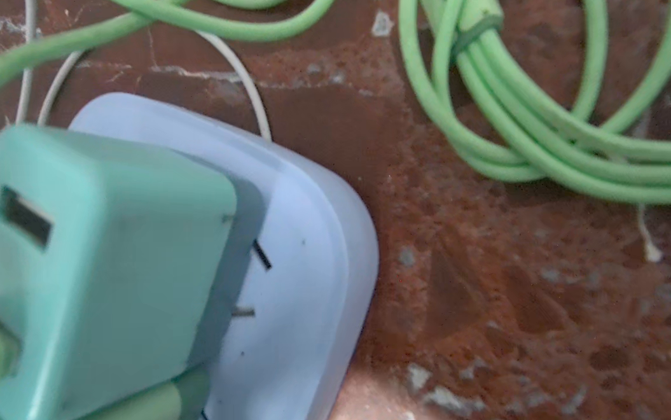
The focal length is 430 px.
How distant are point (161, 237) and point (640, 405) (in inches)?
4.27

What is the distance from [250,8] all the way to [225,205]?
0.243ft

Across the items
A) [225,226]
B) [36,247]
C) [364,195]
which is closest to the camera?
[36,247]

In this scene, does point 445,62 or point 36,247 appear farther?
point 445,62

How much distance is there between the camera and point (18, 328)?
0.211ft

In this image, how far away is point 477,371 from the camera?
0.115m

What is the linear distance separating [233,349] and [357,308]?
3.1 cm

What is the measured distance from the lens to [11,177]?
65mm

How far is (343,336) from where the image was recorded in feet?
0.328

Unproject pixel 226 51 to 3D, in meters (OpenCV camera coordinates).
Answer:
(-0.036, -0.047, 0.135)

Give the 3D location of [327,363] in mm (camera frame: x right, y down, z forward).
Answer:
(-2, 31, 94)

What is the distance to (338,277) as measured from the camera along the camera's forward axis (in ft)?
0.306

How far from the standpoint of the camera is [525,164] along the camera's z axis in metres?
0.103

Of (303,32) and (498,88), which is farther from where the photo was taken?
(303,32)

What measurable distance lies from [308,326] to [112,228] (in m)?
0.047

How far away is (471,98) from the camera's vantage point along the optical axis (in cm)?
11.3

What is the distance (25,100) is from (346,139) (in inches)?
5.67

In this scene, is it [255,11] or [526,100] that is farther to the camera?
[255,11]

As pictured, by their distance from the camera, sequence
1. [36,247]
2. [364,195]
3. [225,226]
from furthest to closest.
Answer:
[364,195] → [225,226] → [36,247]

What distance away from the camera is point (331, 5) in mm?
125

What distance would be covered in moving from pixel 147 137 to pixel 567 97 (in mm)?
101

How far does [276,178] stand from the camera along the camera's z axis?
0.096 meters

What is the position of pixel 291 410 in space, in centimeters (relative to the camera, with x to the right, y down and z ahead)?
(-1.0, 4.2, 9.5)
